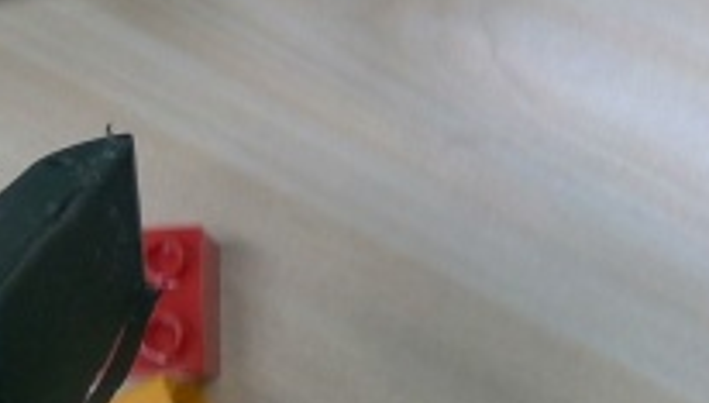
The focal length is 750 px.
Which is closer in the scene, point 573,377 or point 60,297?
point 60,297

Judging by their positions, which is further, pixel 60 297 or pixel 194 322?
pixel 194 322

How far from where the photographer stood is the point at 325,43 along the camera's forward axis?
199 mm

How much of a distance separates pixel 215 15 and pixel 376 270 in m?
0.083

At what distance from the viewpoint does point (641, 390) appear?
17.5cm

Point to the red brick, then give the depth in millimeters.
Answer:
(177, 297), 164 millimeters

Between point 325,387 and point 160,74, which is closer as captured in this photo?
point 325,387

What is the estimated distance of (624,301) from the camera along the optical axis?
17.9 cm

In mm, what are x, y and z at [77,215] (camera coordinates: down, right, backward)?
(1, -29, -79)

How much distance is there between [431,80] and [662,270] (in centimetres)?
7.4

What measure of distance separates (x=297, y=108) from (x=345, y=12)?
0.031 m

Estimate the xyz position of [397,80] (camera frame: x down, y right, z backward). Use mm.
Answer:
(-32, 11, -196)

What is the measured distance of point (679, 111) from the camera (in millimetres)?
191

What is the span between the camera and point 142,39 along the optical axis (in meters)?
0.201

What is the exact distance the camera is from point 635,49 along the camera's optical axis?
0.195 metres

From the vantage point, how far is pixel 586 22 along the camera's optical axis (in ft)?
0.649

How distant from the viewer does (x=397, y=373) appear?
0.582 ft

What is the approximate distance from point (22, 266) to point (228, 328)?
0.379 feet
